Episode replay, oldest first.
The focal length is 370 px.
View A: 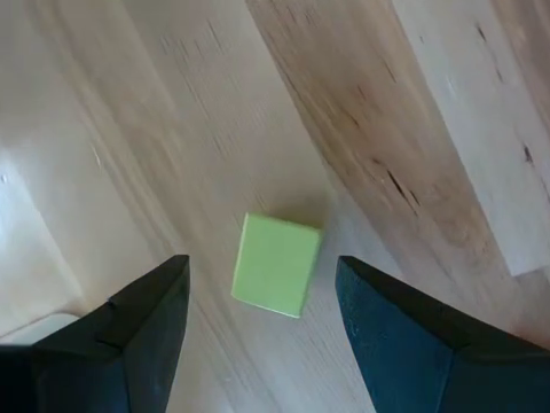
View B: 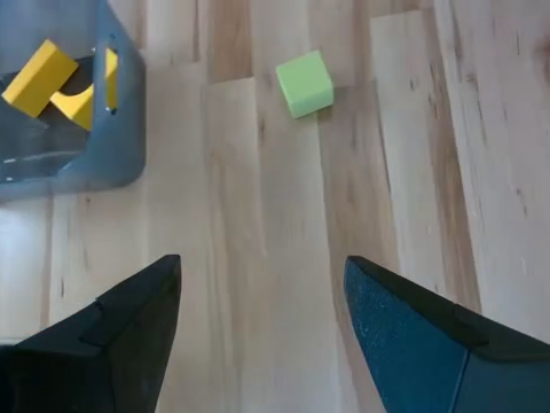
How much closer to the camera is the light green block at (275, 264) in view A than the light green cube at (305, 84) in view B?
0.106 meters
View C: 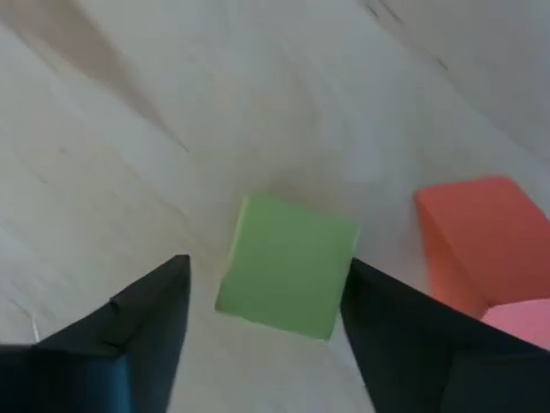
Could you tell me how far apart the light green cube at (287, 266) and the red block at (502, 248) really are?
0.059 meters
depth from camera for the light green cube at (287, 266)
0.092 meters
